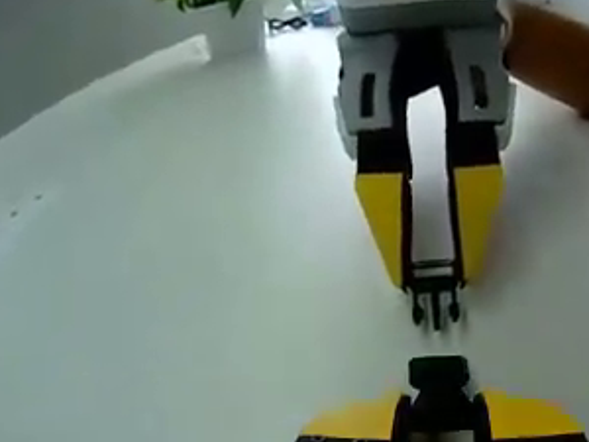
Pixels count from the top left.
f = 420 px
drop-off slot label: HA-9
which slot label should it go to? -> slot HA-9
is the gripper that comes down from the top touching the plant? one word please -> no
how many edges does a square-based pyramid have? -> a square-based pyramid has eight edges.
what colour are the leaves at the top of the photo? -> green
What depth would a depth sensor at the camera report for the white table located at (79, 297) in inches? -> 9.3
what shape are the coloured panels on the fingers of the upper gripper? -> they're tapered, getting narrower towards the tips.
